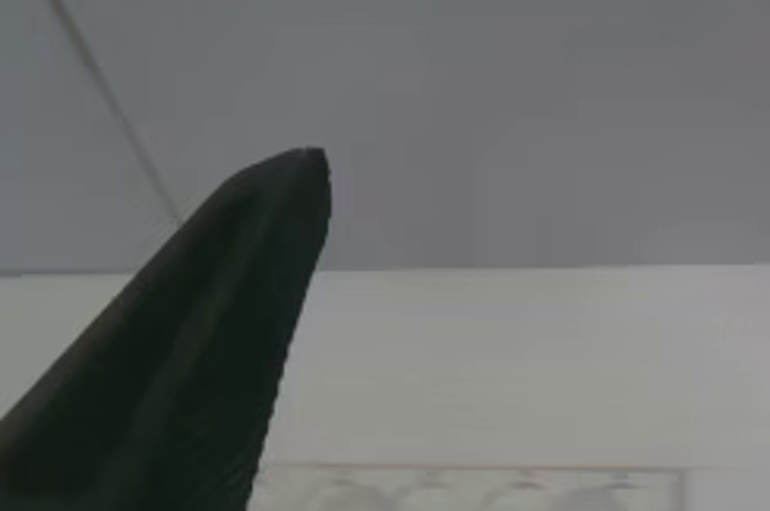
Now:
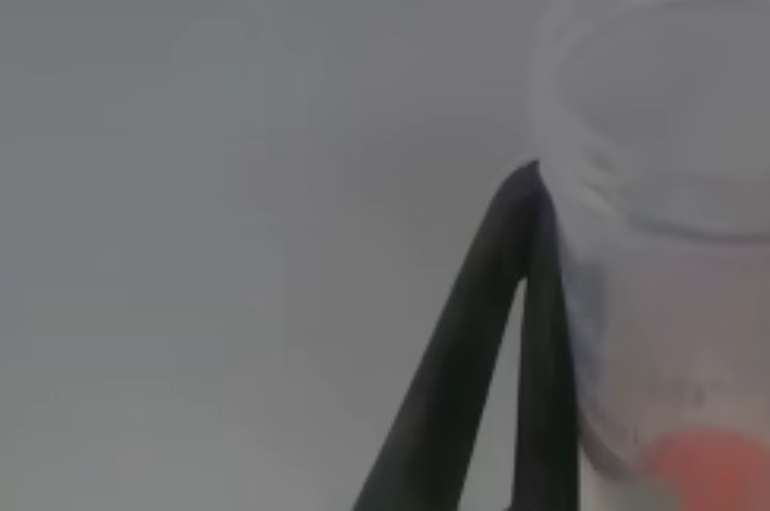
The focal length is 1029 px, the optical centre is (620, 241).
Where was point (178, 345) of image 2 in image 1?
[375, 105]
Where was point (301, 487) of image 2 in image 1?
[457, 229]
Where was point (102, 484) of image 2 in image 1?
hidden
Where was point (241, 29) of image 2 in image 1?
out of view
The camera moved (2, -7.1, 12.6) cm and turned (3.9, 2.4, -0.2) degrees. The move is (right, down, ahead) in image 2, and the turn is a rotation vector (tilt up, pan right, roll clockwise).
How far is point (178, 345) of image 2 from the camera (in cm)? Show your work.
Same point in image 1: (375, 105)
Lens distortion: small
Corrected for the turn = (375, 105) rotated by (-3.9, -2.4, 0.2) degrees = (331, 174)
Shift in y = 174 - 345 = -171 px
Pixels from centre = 174 - 241 = -67 px
Depth = (focal length × move down - pixels from centre × move ahead) / shift = (1029 × (-7.1) - (-67) × 12.6) / (-171) = (-7305.9 - (-844.2)) / (-171) = -6461.7 / (-171) = 37.8 cm
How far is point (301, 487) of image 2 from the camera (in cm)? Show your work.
Same point in image 1: (457, 229)
Lens distortion: small
Corrected for the turn = (457, 229) rotated by (-3.9, -2.4, 0.2) degrees = (412, 299)
Shift in y = 299 - 487 = -188 px
Pixels from centre = 299 - 241 = 58 px
Depth = (focal length × move down - pixels from centre × move ahead) / shift = (1029 × (-7.1) - 58 × 12.6) / (-188) = (-7305.9 - 730.8) / (-188) = -8036.7 / (-188) = 42.7 cm
